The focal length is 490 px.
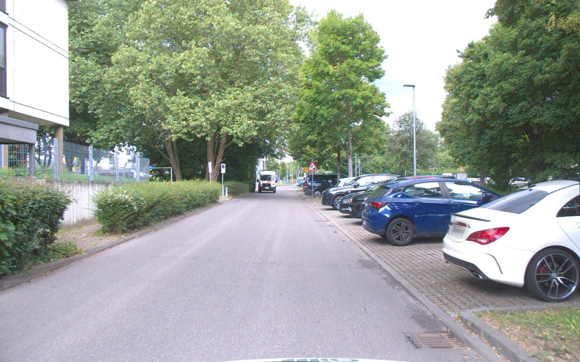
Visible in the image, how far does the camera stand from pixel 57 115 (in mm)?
20089

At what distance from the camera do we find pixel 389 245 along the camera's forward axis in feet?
37.2

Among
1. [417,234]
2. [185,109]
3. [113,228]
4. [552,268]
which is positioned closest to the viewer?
[552,268]

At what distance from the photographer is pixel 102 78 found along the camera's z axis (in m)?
40.8

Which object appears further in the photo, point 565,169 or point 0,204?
point 565,169

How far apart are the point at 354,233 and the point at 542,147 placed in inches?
766

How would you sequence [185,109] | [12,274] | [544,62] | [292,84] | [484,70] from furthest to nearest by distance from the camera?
1. [292,84]
2. [185,109]
3. [484,70]
4. [544,62]
5. [12,274]

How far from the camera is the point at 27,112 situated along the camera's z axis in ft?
57.8

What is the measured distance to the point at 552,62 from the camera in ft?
73.1

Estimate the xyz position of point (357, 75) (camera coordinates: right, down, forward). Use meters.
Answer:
(3.94, -6.16, 30.64)

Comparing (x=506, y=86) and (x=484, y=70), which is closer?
(x=506, y=86)

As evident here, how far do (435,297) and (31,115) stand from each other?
1674cm

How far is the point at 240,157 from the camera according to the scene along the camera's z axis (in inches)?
1941

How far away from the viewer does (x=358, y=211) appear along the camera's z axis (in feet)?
53.5

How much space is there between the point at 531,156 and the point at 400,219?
20.8 metres

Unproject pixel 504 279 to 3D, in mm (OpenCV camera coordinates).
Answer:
(2593, 1197, 6018)

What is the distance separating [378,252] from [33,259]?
21.3ft

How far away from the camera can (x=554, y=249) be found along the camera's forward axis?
5935mm

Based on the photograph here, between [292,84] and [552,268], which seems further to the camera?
[292,84]

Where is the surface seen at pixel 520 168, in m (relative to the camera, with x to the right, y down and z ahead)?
(13.12, -0.52, 28.36)

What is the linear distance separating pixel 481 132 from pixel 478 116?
3.90ft

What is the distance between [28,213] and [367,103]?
22.0m

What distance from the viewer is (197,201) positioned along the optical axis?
2209cm
